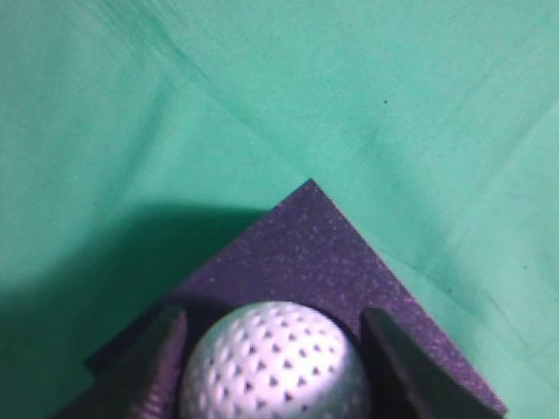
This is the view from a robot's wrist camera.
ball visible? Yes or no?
yes
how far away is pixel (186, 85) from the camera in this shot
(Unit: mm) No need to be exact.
250 mm.
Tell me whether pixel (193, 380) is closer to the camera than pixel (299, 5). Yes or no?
yes
